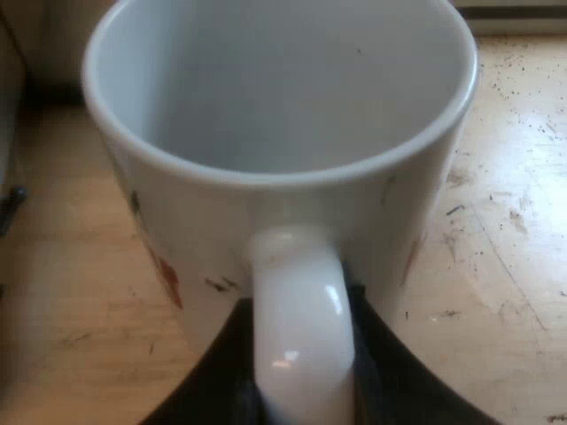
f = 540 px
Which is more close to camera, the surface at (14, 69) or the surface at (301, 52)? Comparing the surface at (14, 69) and the surface at (301, 52), the smaller distance from the camera belongs to the surface at (301, 52).
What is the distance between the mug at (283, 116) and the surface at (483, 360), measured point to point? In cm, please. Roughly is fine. Between the mug at (283, 116) and the surface at (483, 360), the distance is 12cm.
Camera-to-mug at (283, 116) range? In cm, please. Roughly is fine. The mug at (283, 116) appears at a camera distance of 17cm.
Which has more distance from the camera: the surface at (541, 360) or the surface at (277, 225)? Checking the surface at (277, 225) against the surface at (541, 360), the farther from the camera turns out to be the surface at (541, 360).
